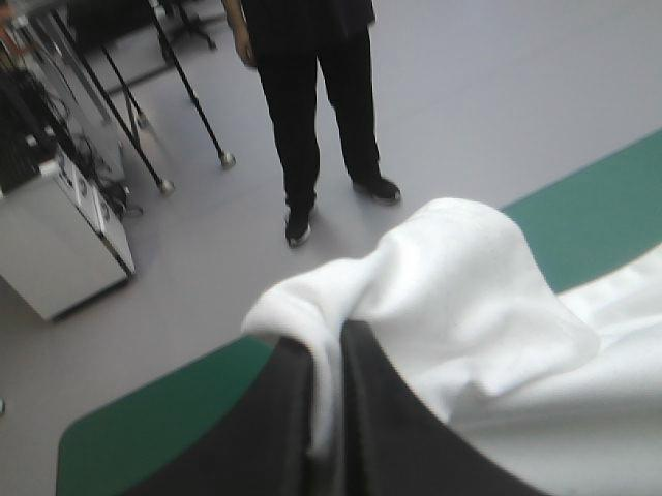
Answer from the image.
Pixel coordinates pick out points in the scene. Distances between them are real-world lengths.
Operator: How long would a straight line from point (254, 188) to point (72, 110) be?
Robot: Close to 1105 millimeters.
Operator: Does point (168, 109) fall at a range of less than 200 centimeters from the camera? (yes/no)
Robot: no
